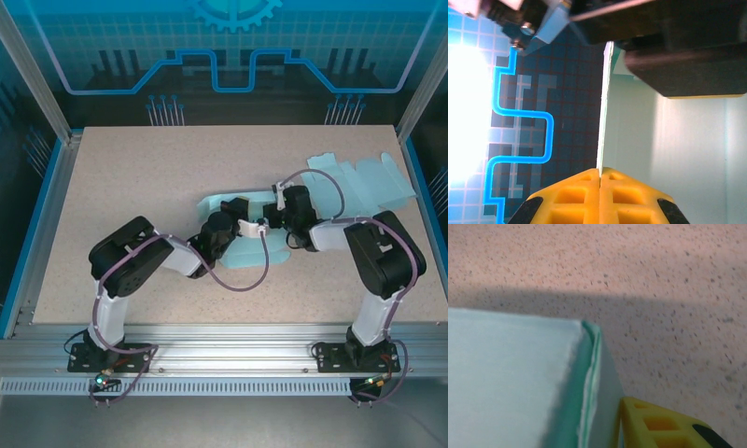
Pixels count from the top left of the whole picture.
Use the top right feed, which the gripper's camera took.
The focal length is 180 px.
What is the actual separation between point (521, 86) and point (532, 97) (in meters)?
0.04

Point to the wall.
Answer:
[541, 126]

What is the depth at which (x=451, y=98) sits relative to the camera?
1.402ft

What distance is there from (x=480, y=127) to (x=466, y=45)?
201 mm

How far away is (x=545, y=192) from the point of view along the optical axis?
6.7 cm

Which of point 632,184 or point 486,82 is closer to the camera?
point 632,184

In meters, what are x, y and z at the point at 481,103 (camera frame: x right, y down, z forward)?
(-0.283, -0.022, 0.439)

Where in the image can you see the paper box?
(672, 154)

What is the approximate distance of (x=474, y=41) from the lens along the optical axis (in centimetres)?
43.7

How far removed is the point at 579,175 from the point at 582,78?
42.0 centimetres

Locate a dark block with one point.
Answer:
(681,60)

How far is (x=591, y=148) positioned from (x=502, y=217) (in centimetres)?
27.8

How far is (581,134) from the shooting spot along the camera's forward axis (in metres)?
0.48

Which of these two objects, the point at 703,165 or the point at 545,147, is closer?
the point at 703,165

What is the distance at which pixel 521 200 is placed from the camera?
455mm

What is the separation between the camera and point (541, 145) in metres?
0.46

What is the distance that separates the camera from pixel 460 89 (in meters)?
0.43

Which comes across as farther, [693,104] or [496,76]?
[496,76]

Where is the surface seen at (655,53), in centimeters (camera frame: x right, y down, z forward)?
(2.1, -2.1, 6.5)

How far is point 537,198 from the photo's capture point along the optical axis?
0.207ft
